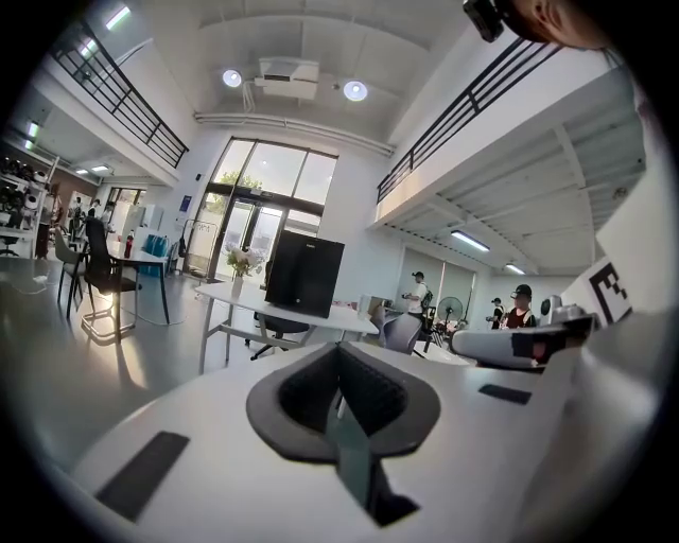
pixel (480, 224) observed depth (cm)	232
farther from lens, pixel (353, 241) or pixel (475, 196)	pixel (353, 241)
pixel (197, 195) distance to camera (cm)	334
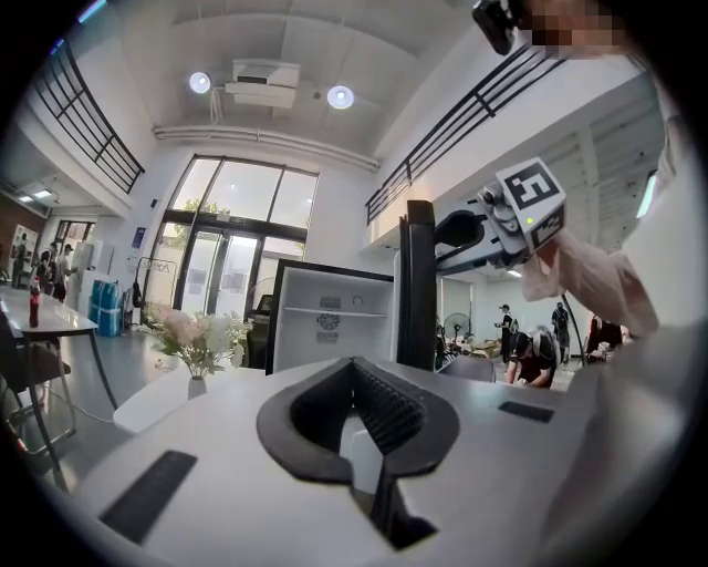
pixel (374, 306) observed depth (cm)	71
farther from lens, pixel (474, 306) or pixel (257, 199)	pixel (474, 306)
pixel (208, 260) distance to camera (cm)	288
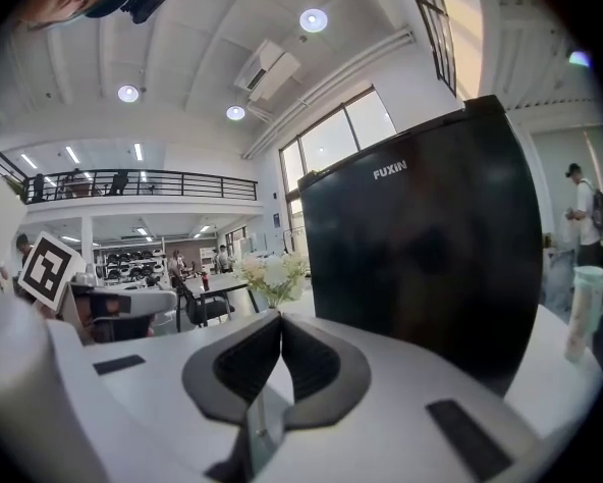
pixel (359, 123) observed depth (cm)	312
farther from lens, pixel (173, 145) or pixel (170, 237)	pixel (170, 237)
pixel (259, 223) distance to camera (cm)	551
